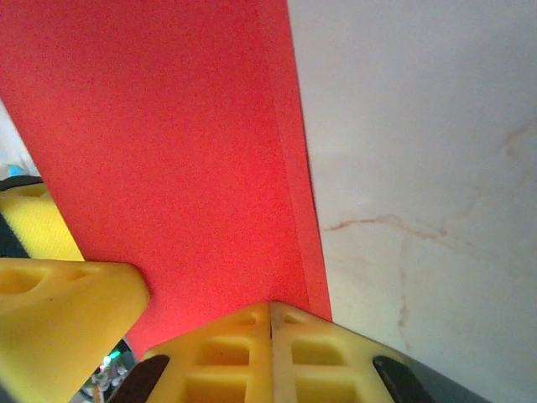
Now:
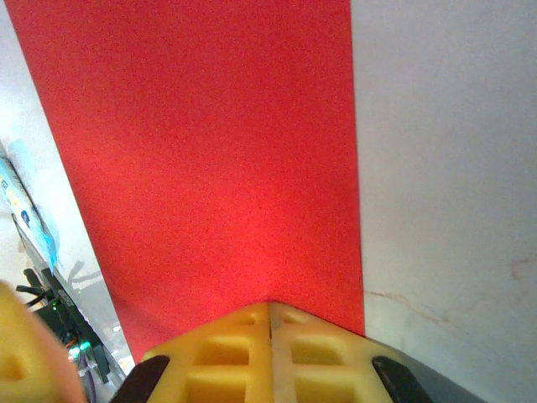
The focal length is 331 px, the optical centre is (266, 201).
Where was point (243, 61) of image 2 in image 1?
out of view
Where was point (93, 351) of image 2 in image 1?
[122, 357]
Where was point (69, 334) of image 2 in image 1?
hidden
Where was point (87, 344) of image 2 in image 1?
[118, 352]
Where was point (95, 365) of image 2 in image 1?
[125, 371]
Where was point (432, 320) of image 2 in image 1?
[429, 236]
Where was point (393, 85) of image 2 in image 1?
out of view
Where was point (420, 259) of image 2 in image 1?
[406, 163]
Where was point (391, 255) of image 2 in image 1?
[375, 169]
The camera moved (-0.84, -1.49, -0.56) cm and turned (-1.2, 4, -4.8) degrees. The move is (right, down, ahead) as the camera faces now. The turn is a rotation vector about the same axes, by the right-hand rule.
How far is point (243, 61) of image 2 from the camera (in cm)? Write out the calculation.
Same point in image 1: out of view, so can't triangulate
Depth by eye ≈ 6.8 cm
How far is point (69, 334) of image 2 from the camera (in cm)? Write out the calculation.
Same point in image 1: hidden, so can't triangulate
Depth by eye ≈ 40.6 cm
